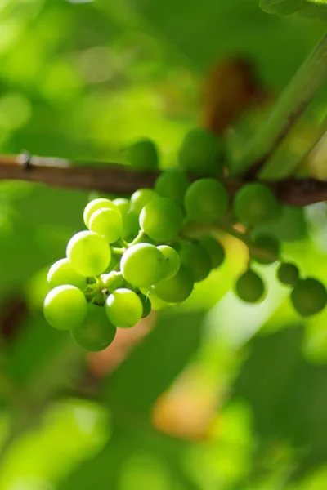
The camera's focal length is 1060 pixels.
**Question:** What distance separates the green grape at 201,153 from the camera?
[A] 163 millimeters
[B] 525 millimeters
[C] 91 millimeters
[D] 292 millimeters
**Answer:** [D]

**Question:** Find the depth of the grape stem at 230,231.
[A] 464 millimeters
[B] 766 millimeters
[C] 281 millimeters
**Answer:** [C]

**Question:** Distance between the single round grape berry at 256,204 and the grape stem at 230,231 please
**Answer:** 11 millimeters

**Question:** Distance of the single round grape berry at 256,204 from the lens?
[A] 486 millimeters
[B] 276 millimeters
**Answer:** [B]

